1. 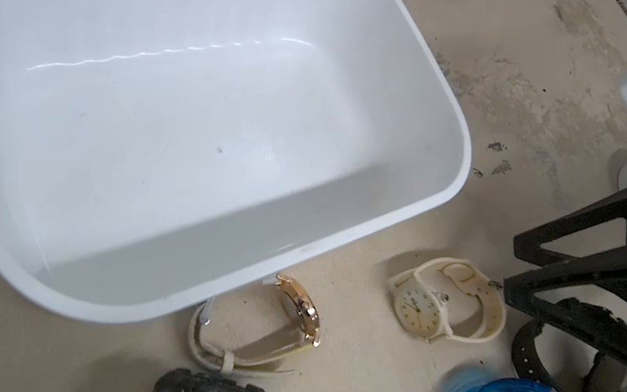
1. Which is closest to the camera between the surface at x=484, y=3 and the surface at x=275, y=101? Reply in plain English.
Going with the surface at x=275, y=101.
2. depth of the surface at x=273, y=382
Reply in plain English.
Depth: 8.7 inches.
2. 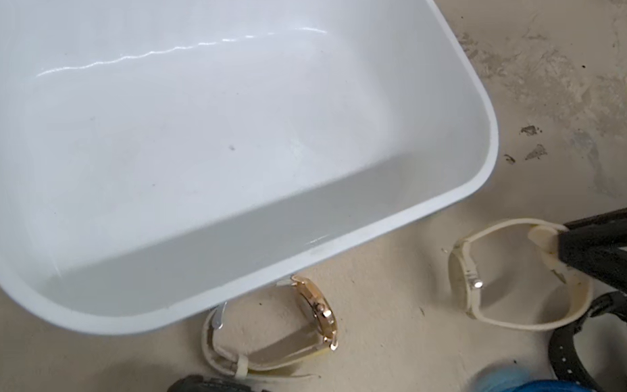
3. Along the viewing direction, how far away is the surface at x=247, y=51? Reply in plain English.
11.1 inches from the camera.
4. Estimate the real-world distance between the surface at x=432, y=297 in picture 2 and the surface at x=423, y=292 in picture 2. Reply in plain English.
Somewhere around 0.2 inches.
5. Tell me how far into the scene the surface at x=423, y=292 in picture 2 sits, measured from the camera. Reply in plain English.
About 10.3 inches.
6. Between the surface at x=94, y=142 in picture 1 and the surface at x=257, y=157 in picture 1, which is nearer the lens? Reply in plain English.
The closer one is the surface at x=94, y=142 in picture 1.
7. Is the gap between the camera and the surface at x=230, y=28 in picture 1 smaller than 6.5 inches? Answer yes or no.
no
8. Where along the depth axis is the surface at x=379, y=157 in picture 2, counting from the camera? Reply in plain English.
About 11.3 inches from the camera.
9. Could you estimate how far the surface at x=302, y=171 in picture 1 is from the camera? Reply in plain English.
Around 10.9 inches.
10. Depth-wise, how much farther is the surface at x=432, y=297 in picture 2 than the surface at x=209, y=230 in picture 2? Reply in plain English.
It's 1.4 inches farther away.
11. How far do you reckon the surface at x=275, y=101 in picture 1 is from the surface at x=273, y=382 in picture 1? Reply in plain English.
They're about 6.3 inches apart.
